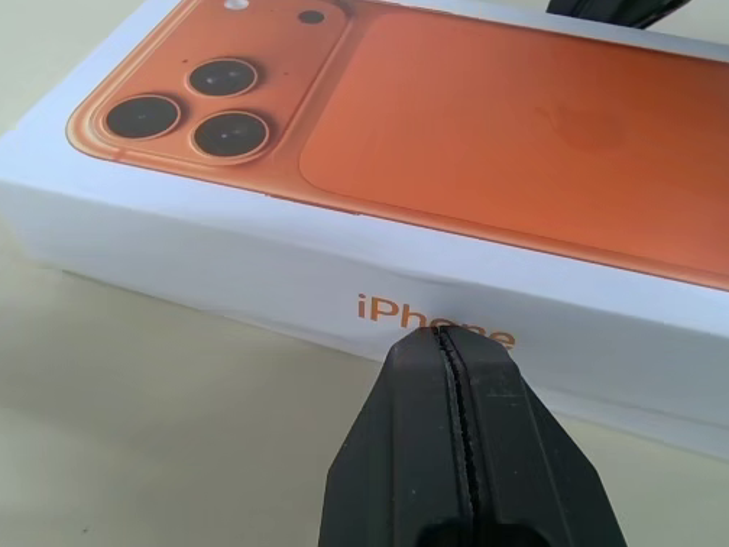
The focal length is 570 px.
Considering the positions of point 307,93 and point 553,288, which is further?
point 307,93

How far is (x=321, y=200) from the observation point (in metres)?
0.100

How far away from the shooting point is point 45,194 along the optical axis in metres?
0.106

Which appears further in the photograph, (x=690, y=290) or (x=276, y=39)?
(x=276, y=39)

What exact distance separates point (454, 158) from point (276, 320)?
4.8 cm

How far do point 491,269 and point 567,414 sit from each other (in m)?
0.042

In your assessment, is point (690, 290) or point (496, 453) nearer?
point (496, 453)

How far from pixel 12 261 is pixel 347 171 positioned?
0.279 feet

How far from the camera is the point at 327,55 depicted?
0.130 m

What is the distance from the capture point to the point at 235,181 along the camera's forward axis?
103mm

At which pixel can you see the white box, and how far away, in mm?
[713,429], 103 mm

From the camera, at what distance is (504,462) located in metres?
0.061

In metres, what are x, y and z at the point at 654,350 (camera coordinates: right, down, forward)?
(0.047, 0.012, 0.090)

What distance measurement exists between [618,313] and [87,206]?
92 mm

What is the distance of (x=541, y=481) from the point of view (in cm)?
5.9

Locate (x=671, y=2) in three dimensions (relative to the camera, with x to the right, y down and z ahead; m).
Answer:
(0.079, -0.070, 0.145)

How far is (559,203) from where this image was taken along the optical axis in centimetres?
9.9

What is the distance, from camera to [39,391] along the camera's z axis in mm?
117
